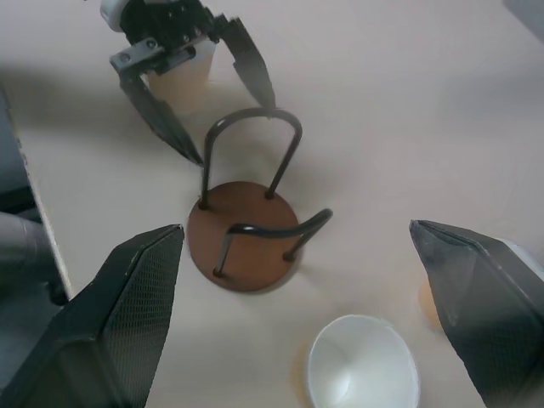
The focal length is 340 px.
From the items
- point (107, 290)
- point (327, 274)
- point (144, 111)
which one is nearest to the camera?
point (107, 290)

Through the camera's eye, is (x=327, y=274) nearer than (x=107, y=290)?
No

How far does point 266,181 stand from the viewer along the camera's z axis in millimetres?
336

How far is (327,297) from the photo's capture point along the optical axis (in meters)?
0.307

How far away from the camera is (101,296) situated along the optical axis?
63 mm

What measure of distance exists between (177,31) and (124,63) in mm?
41

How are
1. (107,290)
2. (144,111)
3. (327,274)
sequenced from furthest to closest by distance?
(327,274) > (144,111) > (107,290)

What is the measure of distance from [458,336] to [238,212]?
24.9 centimetres

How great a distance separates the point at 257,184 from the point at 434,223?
24.5 cm

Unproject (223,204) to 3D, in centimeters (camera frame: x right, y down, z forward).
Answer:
(-4.2, 0.1, 31.5)

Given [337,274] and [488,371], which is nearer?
[488,371]

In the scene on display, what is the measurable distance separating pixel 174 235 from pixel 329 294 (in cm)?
24.1

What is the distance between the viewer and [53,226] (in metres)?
0.281

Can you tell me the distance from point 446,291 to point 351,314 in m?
0.239

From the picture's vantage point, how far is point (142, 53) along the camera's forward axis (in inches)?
8.56

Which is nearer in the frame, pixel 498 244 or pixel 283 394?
pixel 498 244

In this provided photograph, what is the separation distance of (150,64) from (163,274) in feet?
0.607

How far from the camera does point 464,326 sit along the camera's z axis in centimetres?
7.5

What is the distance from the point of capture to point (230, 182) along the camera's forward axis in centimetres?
32.5

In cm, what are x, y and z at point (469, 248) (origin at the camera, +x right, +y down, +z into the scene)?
(4.5, 1.0, 7.4)

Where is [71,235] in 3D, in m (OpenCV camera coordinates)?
(-0.166, 0.027, 0.282)

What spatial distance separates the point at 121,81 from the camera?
217 mm

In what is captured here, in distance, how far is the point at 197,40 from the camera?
9.18 inches
